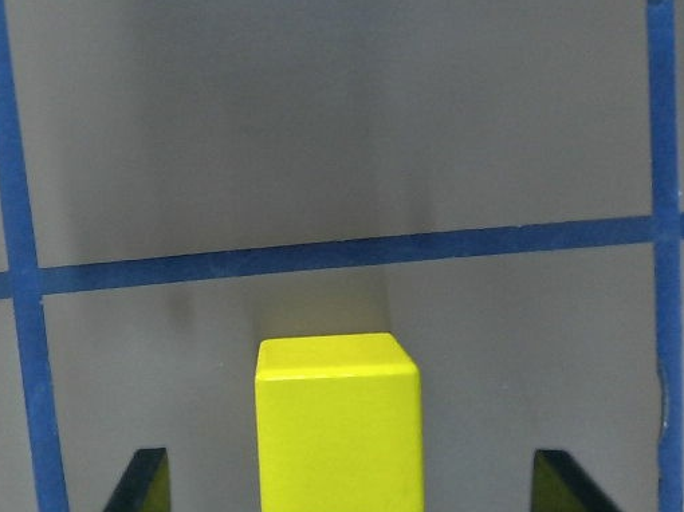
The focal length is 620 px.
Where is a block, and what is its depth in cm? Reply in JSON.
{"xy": [338, 396], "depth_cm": 18.5}
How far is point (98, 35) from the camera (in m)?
0.219
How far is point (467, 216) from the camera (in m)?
0.228
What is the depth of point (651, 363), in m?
0.234
